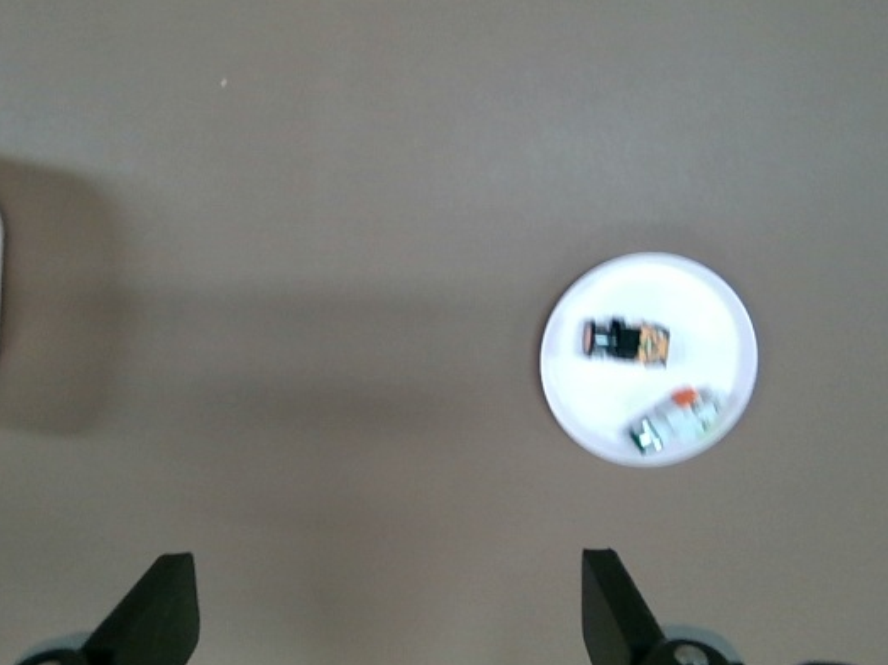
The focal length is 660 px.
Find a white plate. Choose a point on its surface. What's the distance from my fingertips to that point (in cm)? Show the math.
Where the fingertips would meet: at (388, 562), depth ≈ 16.4 cm
White plate: at (662, 288), depth ≈ 57.0 cm
Ahead = object depth − fingertip depth = 57.0 − 16.4 = 40.6 cm
Right of the fingertips ≈ 21.2 cm
Down from the fingertips ≈ -9.1 cm
Total distance = √(ahead² + right² + down²) = √(40.6² + 21.2² + (-9.1)²) = 46.7 cm
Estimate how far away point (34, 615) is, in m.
0.674
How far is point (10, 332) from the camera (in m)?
0.624
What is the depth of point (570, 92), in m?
0.554
